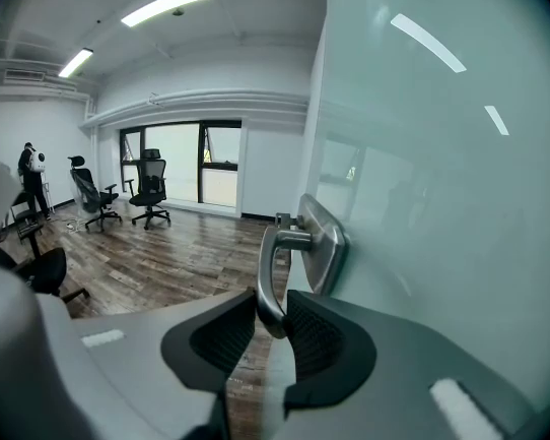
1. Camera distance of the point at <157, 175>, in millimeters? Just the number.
2163
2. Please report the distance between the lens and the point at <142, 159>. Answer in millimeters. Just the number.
1992
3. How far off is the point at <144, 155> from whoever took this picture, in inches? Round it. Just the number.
79
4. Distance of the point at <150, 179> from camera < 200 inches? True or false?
true
